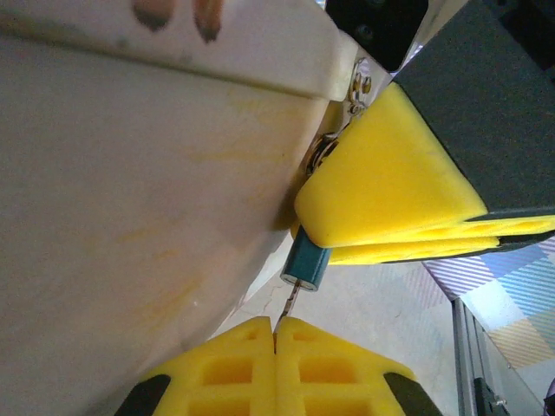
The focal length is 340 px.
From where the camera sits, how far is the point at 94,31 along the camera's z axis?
0.030m

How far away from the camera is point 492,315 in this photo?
650 mm

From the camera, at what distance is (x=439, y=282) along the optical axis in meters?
0.677

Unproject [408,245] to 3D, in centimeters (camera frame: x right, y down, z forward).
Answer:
(3.8, 1.0, 9.6)

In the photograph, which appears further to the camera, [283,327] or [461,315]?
[461,315]

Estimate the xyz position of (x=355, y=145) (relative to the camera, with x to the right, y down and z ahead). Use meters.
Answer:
(0.019, -0.014, 0.077)

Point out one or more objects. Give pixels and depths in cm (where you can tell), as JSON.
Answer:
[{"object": "padlock", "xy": [305, 264], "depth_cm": 8.6}, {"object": "pink tin", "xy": [131, 191]}, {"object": "key", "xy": [290, 302]}]

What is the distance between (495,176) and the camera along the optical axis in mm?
69

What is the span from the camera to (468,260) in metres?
0.644

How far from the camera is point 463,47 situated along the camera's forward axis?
0.074 metres

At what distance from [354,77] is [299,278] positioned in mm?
53

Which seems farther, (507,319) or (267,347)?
(507,319)

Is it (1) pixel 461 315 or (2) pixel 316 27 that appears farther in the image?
(1) pixel 461 315

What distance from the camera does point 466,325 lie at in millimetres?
582

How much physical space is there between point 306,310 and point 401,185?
0.744 ft

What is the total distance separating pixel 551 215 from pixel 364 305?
1.008 ft

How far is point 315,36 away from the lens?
60 millimetres

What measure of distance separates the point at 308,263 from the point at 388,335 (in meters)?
0.319
